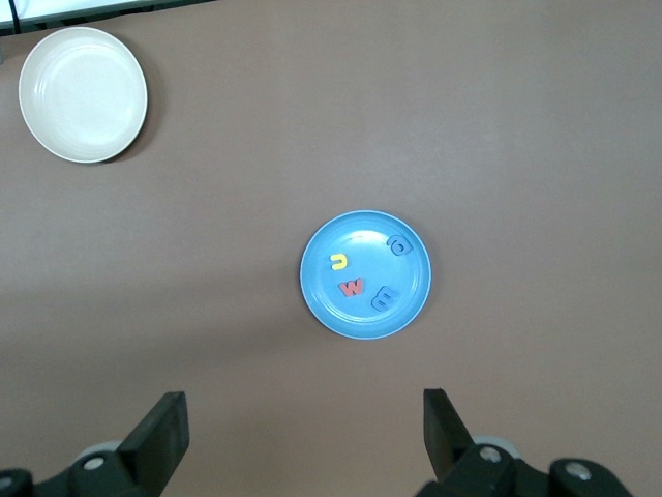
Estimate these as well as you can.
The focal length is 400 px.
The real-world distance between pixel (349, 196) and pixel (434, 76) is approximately 8.7 inches.
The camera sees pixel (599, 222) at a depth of 23.9 inches.
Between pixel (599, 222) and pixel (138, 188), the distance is 28.4 inches.
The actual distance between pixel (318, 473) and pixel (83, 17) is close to 32.3 inches.
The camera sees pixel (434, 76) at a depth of 23.6 inches.
